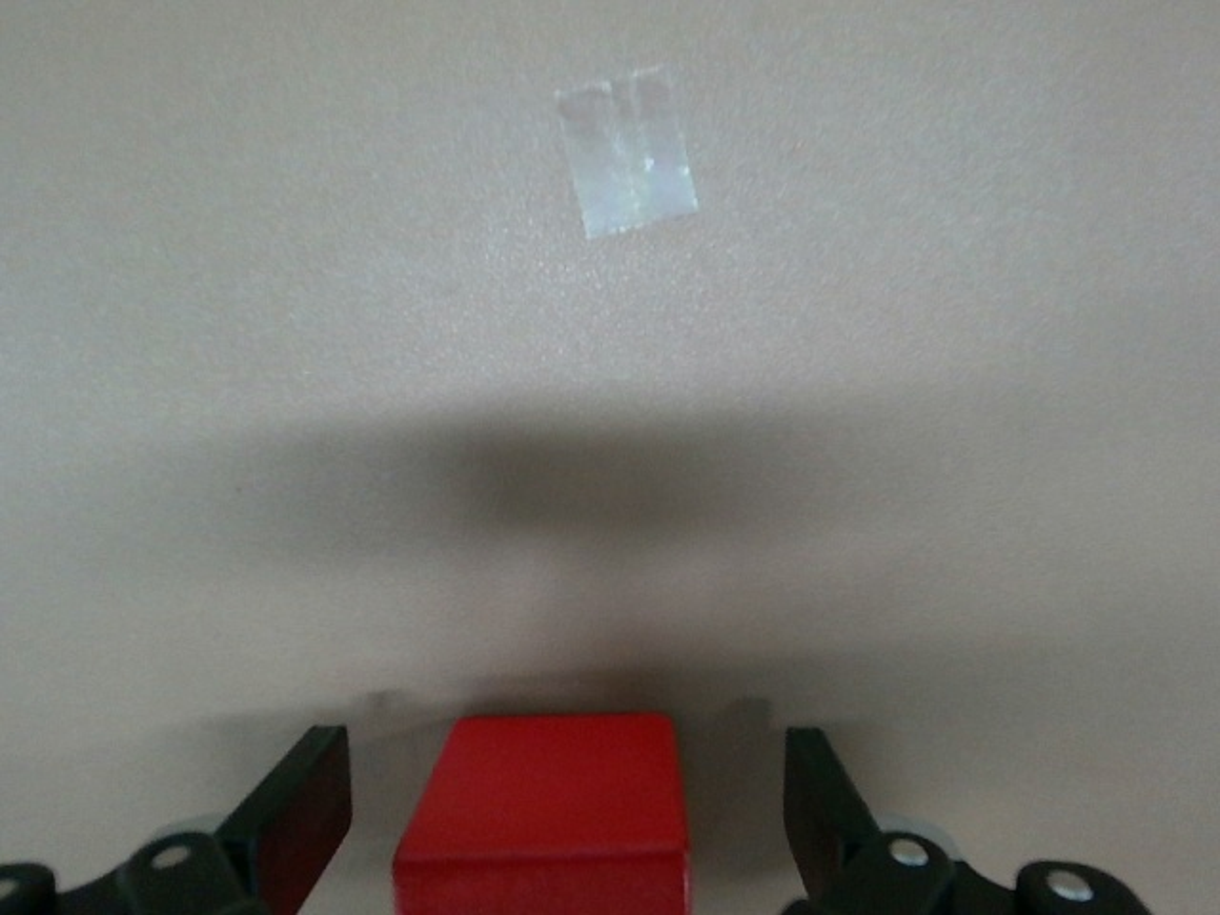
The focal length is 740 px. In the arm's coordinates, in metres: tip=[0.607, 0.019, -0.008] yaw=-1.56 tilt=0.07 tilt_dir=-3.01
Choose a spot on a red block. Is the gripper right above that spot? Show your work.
Red block: at (544, 811)
Where the gripper would land: (569, 745)
Offset right in the image ~ -0.003 m
Offset up in the image ~ 0.005 m, ignoring height (the point only appears below the landing spot because of the viewpoint)
Image right, in the arm's axes = (cos(yaw), sin(yaw)) = (cos(-1.56), sin(-1.56)) = (0.011, -1.000)
Image up, in the arm's axes = (-sin(yaw), cos(yaw)) = (1.000, 0.011)
Move = offset right * image right + offset up * image up = -0.003 * (0.011, -1.000) + 0.005 * (1.000, 0.011) = (0.005, 0.003) m
Target = tip + move = (0.607, 0.019) + (0.005, 0.003) = (0.612, 0.022) m
Distance to move = sqrt(0.005**2 + 0.003**2) = 0.006 m
Lined up (within 0.02 m)? 0.006 < 0.02, so yes
